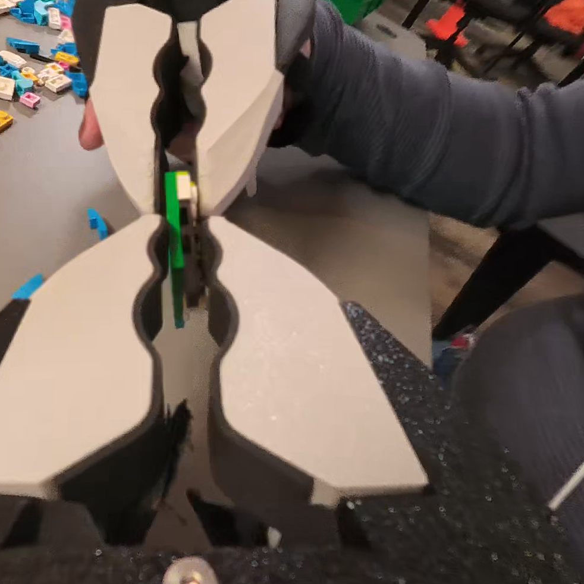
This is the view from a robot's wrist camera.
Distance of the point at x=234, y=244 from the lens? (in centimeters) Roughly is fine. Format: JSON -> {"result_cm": 11}
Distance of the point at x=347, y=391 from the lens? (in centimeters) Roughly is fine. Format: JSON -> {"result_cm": 8}
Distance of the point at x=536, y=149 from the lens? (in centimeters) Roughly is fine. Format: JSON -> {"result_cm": 35}
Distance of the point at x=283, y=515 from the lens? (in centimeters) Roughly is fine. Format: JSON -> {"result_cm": 7}
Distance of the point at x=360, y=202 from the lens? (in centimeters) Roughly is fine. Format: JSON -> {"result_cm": 35}
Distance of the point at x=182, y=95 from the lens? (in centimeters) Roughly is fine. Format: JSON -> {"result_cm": 18}
